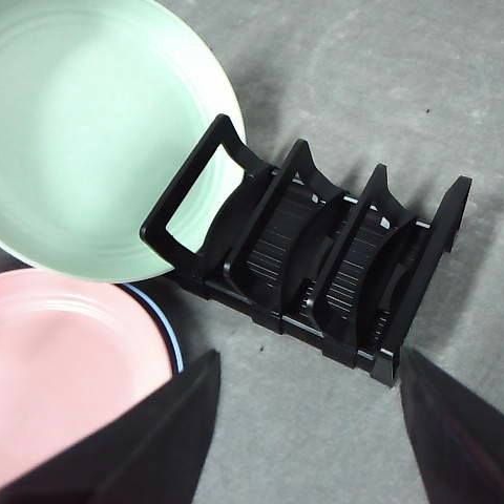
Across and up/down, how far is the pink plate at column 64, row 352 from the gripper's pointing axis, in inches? Left 7.0 in and down 4.9 in
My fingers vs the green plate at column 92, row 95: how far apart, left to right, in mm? Left 148 mm
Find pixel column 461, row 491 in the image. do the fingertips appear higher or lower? Higher
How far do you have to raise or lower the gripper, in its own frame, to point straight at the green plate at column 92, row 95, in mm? Up 54 mm
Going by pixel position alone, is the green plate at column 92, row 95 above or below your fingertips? Above
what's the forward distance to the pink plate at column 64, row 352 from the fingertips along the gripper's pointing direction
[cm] Around 19.5 cm
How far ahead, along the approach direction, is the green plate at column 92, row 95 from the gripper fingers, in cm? Around 24.0 cm
